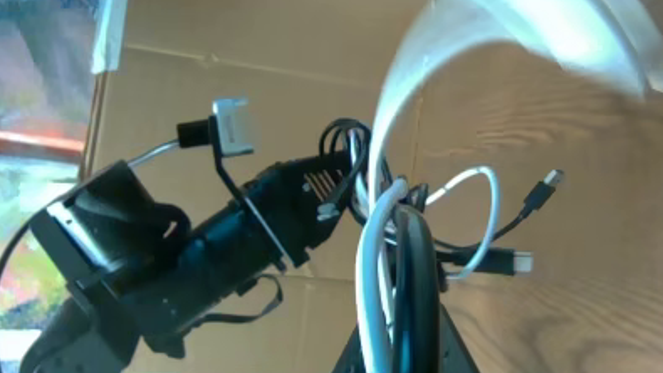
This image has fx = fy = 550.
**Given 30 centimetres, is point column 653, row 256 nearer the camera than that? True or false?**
false

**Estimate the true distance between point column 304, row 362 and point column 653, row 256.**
The distance is about 77.1 centimetres.

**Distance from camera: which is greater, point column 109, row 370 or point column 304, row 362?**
I think point column 304, row 362.

